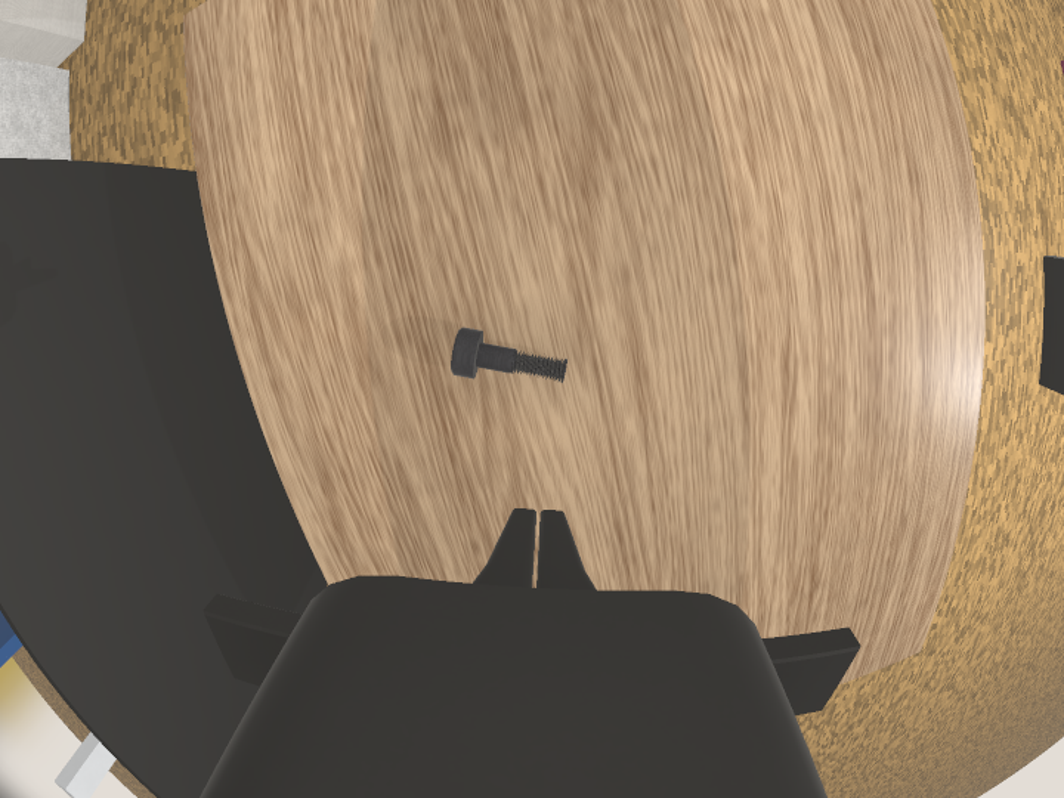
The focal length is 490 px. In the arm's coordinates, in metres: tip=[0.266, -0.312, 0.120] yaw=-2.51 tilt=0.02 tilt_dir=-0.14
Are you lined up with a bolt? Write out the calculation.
Bolt: pixel (498, 358)
Spot straight below the gripper: (550, 349)
Offset right in the image ~ -0.031 m
Offset up in the image ~ -0.001 m
Image right, in the arm's axes = (cos(yaw), sin(yaw)) = (cos(-2.51), sin(-2.51)) = (-0.807, -0.590)
Image up, in the arm's axes = (-sin(yaw), cos(yaw)) = (0.590, -0.807)
Move = offset right * image right + offset up * image up = -0.031 * (-0.807, -0.590) + (-0.001) * (0.590, -0.807) = (0.024, 0.019) m
Target = tip + move = (0.266, -0.312) + (0.024, 0.019) = (0.290, -0.293) m
Distance to move = sqrt(0.024**2 + 0.019**2) = 0.031 m
Lined up (within 0.02 m)? 0.031 >= 0.02, so no
